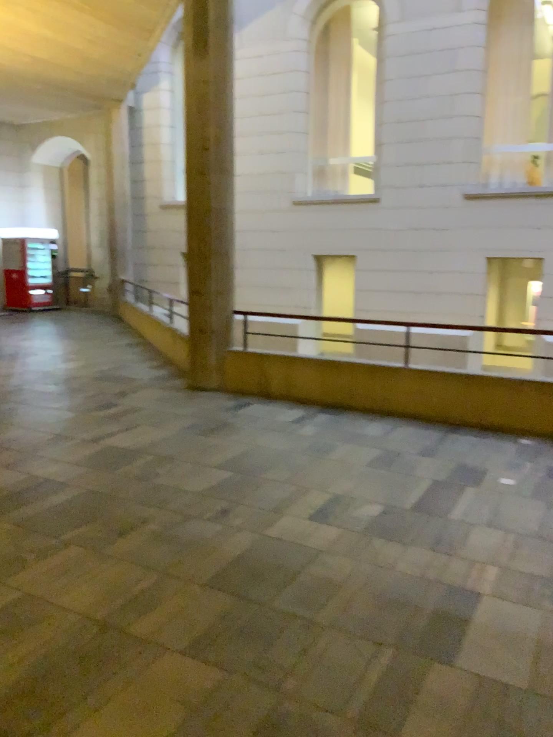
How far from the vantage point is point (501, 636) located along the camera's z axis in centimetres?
253

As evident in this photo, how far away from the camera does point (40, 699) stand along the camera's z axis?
7.03 ft

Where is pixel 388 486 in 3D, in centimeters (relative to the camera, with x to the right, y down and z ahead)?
(77, 85, 416)

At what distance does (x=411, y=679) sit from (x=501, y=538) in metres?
1.38

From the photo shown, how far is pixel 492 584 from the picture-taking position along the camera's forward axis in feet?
9.64

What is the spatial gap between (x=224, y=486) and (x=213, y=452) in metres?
0.71

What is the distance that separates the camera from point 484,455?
4875 millimetres

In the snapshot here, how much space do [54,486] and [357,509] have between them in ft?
6.43

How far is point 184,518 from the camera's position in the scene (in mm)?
3602

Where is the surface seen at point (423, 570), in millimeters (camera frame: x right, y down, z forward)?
(737, 1044, 3068)

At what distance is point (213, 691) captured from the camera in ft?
7.20

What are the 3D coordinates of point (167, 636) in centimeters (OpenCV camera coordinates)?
(-44, 112, 250)

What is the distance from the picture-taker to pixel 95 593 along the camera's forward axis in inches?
110

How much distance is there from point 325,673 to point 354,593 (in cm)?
59

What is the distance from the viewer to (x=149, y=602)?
2740 mm

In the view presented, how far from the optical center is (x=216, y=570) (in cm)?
303
